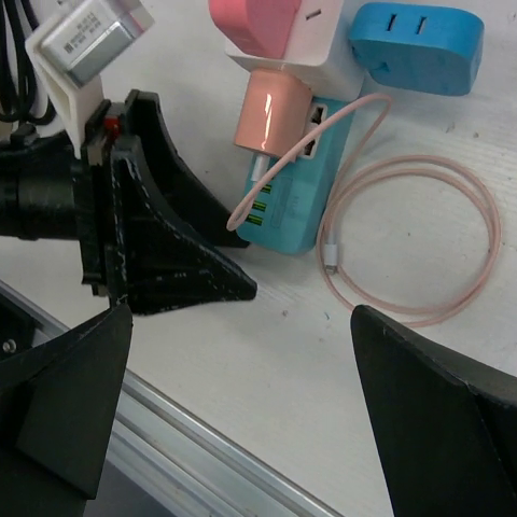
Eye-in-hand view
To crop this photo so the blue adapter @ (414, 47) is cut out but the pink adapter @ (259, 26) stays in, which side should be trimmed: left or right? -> Right
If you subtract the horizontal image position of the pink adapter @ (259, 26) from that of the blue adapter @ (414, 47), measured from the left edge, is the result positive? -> Yes
